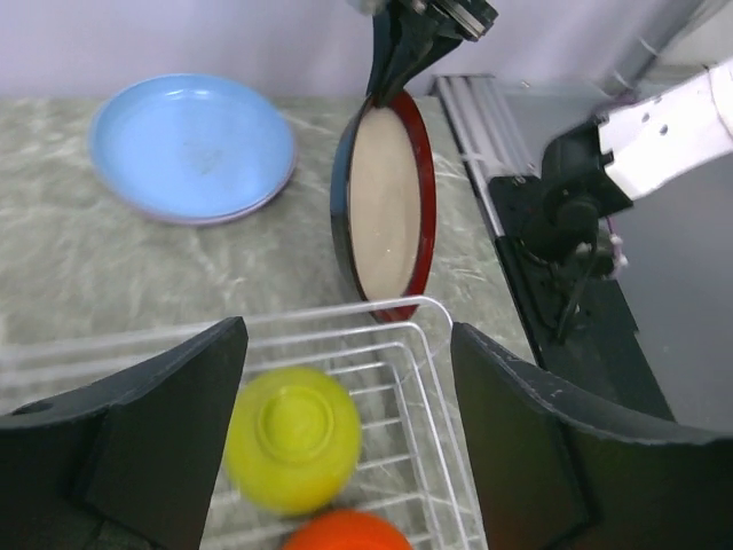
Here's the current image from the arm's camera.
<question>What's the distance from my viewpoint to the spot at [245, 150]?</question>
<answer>~501 mm</answer>
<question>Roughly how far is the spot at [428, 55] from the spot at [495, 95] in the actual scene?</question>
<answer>~371 mm</answer>
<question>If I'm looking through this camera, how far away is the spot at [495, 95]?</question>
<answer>~635 mm</answer>
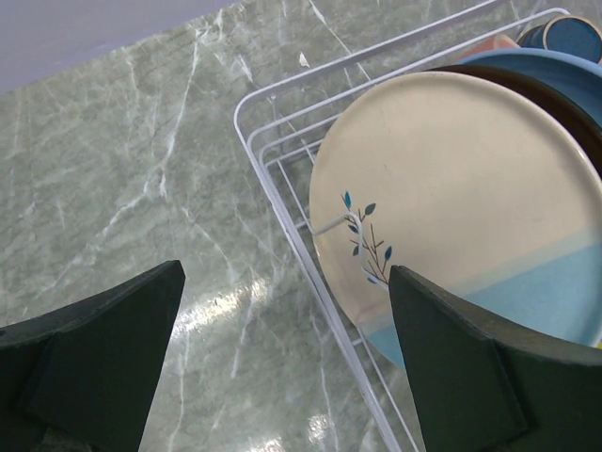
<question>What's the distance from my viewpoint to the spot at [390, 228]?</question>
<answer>~260 mm</answer>
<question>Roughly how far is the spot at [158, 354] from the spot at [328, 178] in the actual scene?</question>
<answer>~199 mm</answer>
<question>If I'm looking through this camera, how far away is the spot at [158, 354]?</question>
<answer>~126 mm</answer>
